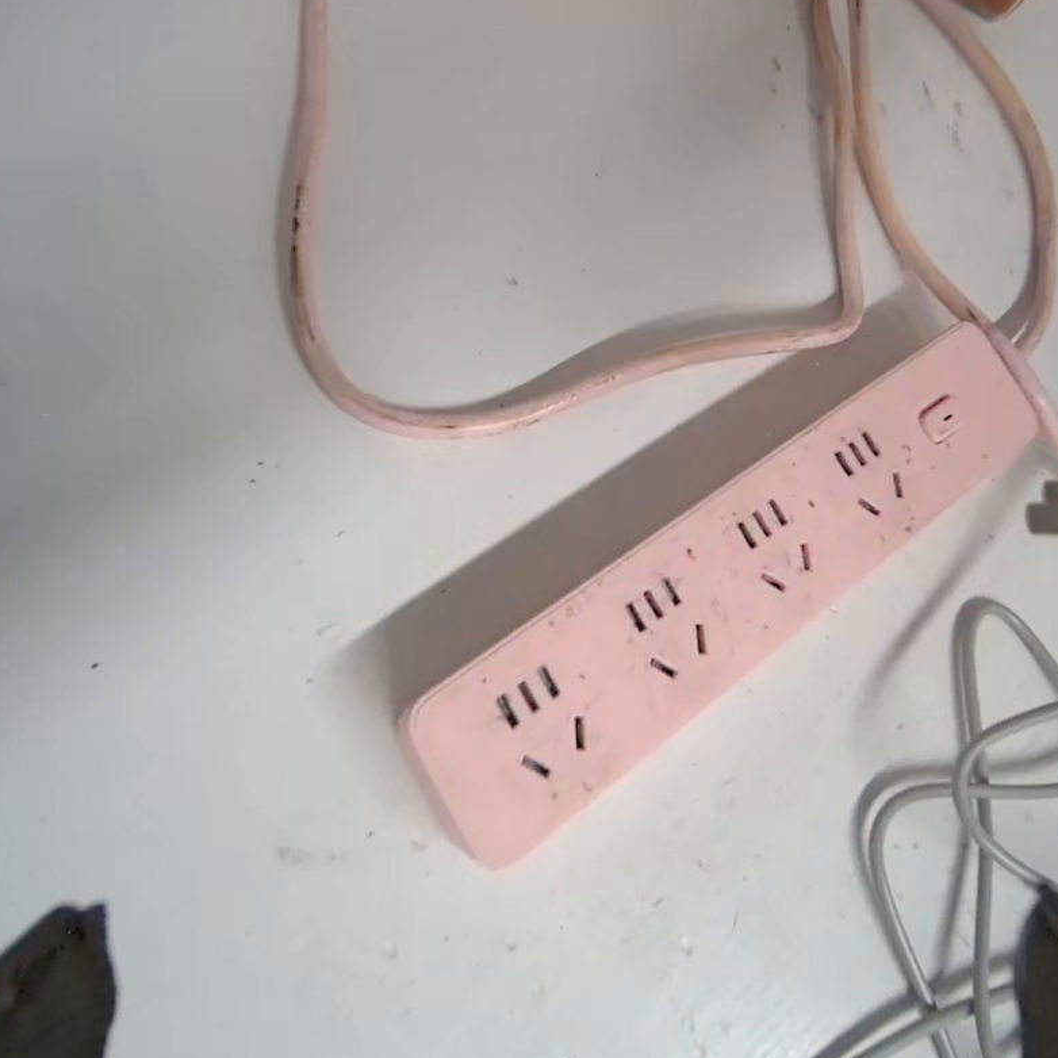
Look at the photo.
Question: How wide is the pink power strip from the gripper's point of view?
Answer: 4.3 cm

